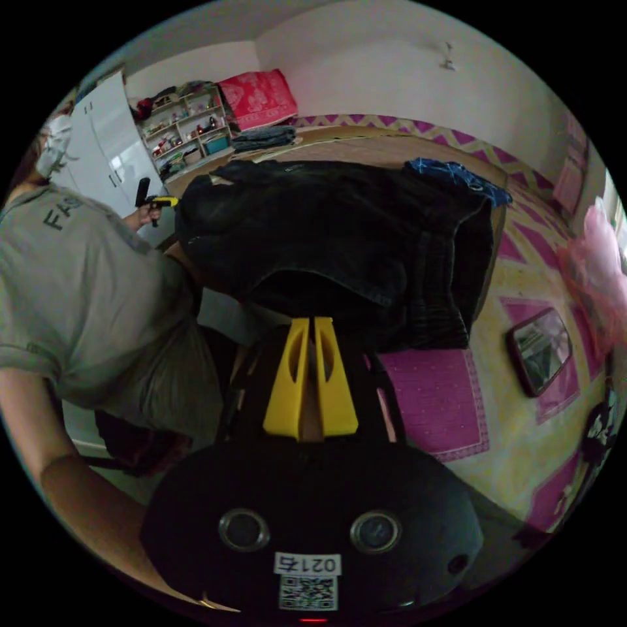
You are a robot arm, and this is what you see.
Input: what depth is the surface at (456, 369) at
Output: 168 mm.
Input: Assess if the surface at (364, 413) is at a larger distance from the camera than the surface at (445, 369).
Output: Nope.
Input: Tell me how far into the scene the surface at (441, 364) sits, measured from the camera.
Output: 175 mm.
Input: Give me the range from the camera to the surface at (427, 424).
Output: 147 mm.
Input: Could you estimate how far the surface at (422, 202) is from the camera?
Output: 312 mm.
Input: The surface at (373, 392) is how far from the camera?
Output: 70 mm.
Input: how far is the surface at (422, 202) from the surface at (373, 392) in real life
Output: 420 mm.
